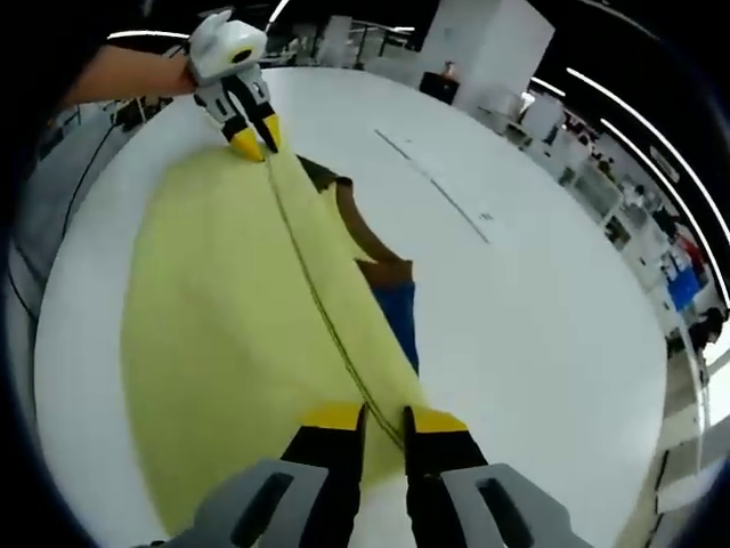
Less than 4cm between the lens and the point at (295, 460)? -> No
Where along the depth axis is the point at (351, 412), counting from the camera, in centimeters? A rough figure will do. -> 9cm or so.
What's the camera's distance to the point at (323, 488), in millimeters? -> The point at (323, 488) sits about 46mm away.
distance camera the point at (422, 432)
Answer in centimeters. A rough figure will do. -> It's roughly 8cm from the lens.
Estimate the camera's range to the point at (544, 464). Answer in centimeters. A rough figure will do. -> Close to 13cm.
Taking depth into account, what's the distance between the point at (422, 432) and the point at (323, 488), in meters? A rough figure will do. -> I get 0.05m.
